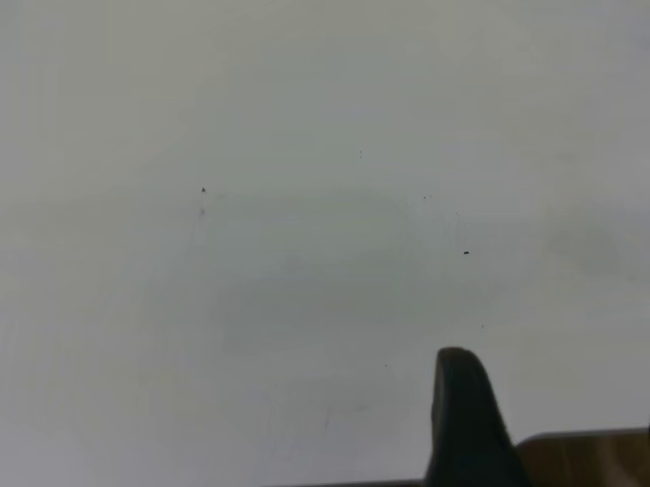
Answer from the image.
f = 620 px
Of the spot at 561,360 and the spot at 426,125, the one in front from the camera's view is the spot at 561,360.
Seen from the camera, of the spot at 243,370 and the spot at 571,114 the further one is the spot at 571,114.
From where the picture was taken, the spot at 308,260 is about 18.3in away.
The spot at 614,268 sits 17.9in from the camera.
